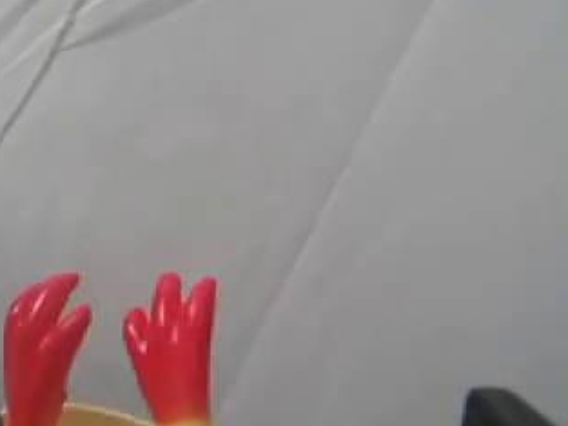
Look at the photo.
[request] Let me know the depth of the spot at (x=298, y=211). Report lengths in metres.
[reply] 0.409 m
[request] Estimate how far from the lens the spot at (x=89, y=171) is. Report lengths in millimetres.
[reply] 427 mm
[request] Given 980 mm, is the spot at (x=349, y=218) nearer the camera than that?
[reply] Yes
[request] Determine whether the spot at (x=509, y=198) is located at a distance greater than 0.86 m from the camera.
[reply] No
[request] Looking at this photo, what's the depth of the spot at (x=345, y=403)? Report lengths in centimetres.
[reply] 43.6 cm
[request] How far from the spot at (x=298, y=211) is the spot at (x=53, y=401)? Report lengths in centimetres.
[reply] 18.7 cm
